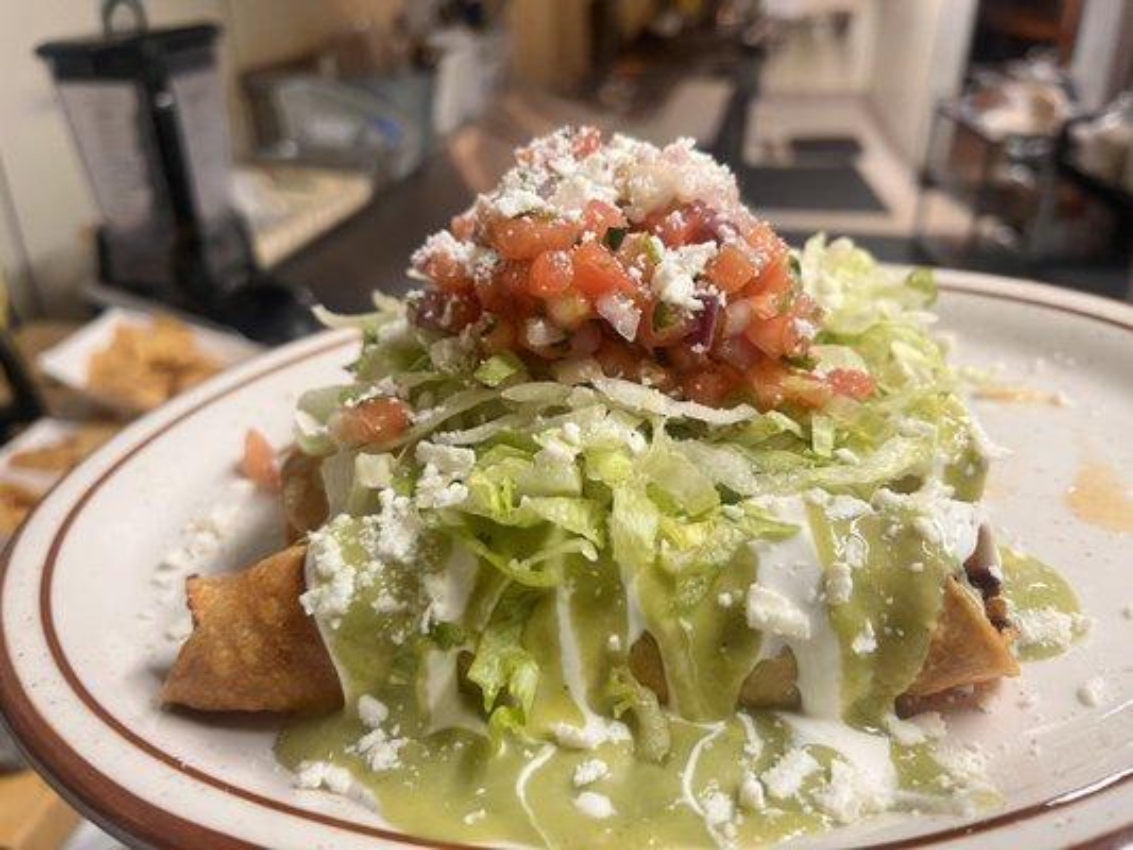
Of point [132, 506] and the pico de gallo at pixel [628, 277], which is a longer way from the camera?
Point [132, 506], by depth.

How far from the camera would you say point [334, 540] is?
Approximately 0.267 meters.

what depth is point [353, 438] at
Approximately 0.295 meters.

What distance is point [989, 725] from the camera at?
0.259 meters or so.

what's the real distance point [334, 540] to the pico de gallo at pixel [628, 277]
I get 0.068 meters.

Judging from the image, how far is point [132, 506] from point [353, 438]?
Looks like 0.059 meters.

